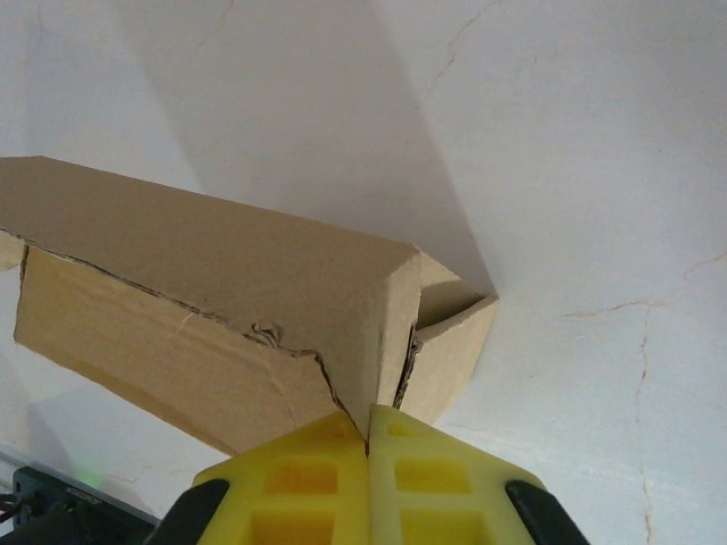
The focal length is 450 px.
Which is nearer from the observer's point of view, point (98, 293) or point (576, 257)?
point (98, 293)

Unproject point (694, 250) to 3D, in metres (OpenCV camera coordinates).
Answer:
(0.152, -0.010, 0.201)

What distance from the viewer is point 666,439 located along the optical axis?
0.211 m

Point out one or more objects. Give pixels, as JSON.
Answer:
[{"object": "paper box", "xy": [386, 329]}]

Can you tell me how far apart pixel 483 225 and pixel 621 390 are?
106 millimetres

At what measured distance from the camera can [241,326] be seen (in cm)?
7.7

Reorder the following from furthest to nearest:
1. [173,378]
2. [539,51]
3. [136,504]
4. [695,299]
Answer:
1. [136,504]
2. [539,51]
3. [695,299]
4. [173,378]

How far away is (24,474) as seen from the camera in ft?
1.422

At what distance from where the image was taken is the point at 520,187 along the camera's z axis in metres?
0.231

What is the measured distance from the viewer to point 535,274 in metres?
0.231

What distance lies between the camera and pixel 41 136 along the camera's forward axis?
15.62 inches

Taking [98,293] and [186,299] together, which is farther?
[98,293]

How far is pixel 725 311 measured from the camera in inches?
7.79

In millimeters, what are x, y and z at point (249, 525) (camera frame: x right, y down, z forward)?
(-14, 33, 57)

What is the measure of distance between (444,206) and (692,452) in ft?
0.551

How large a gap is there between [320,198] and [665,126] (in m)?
0.183

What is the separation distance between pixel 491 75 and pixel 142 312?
204mm

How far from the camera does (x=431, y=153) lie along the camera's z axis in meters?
0.250
